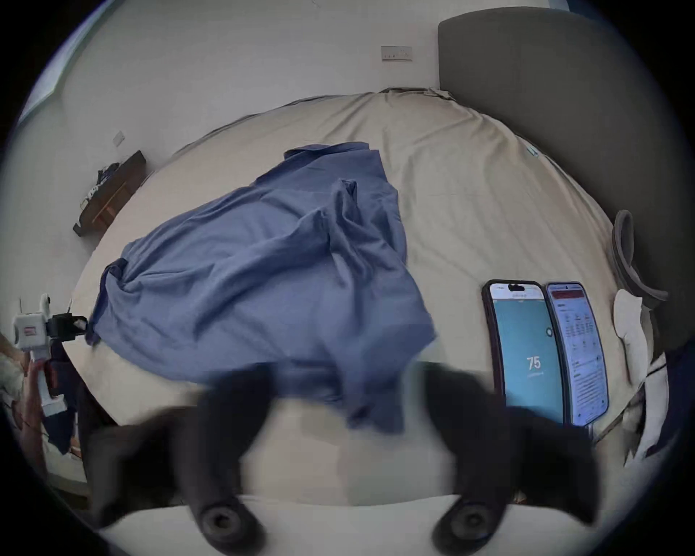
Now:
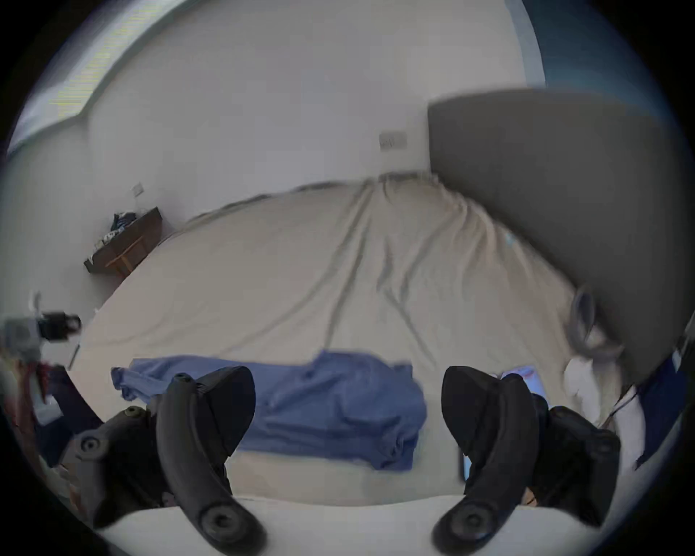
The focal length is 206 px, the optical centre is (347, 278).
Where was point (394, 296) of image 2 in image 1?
[394, 175]
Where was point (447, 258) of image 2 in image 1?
[461, 149]
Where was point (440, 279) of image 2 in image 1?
[454, 165]
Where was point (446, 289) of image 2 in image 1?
[463, 174]
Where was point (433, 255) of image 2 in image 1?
[444, 144]
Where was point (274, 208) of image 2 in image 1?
[260, 122]
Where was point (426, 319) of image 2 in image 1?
[438, 201]
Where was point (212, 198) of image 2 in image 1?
[196, 127]
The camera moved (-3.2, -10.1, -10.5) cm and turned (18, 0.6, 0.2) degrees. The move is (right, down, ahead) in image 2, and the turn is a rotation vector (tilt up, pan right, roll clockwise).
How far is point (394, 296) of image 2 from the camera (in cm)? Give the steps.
In image 1: (394, 175)
Lens distortion: too large to triangulate
Depth by eye ≈ 43.3 cm
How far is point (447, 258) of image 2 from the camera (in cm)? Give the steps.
In image 1: (461, 149)
Lens distortion: too large to triangulate
Depth by eye ≈ 50.8 cm
